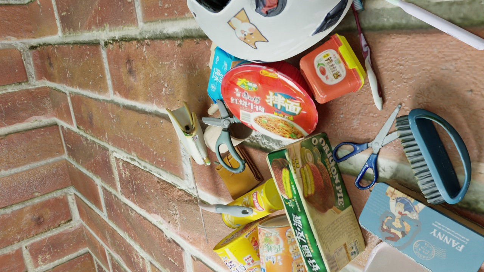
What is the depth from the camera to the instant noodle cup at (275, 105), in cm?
65.3
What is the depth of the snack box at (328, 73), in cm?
56.2
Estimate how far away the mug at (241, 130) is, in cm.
82.8
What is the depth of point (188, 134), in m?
0.87
